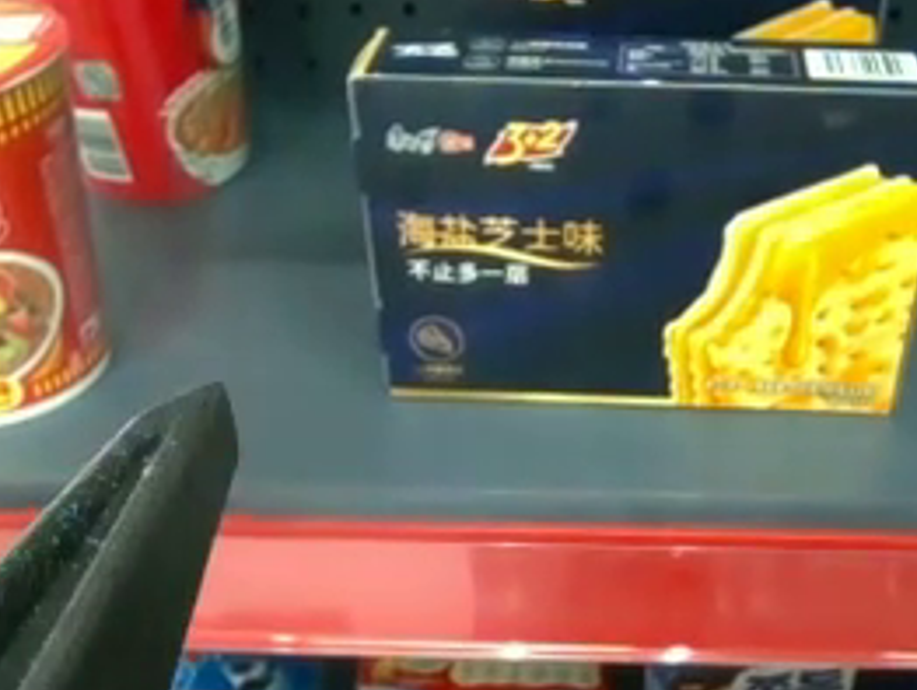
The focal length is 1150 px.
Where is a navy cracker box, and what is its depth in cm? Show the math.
Pixel: (652, 201)
Endpoints: (644, 404), (658, 40)
Apparent span = √((658 − 644)² + (404 − 40)²) = 364 px
Actual span ≈ 10.2 cm
Distance from the camera = focal length × actual span / apparent span = 1150 × 10.2 / 364 = 32.2 cm
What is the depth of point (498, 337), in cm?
33.1
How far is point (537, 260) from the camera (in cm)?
31.3
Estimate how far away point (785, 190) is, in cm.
29.9
